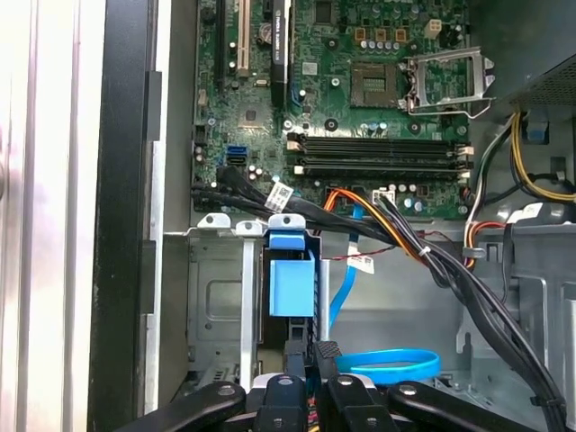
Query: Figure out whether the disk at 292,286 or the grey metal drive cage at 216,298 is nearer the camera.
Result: The closer one is the disk.
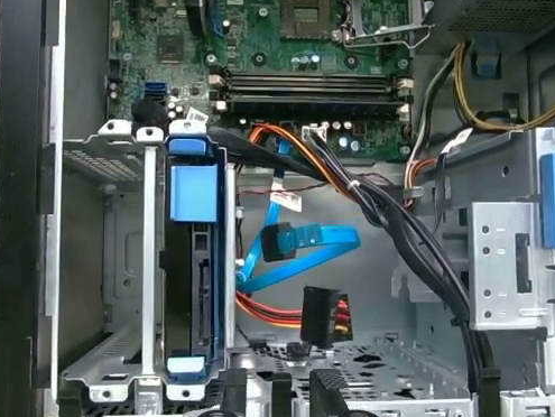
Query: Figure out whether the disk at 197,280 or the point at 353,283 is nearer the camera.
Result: The closer one is the disk at 197,280.
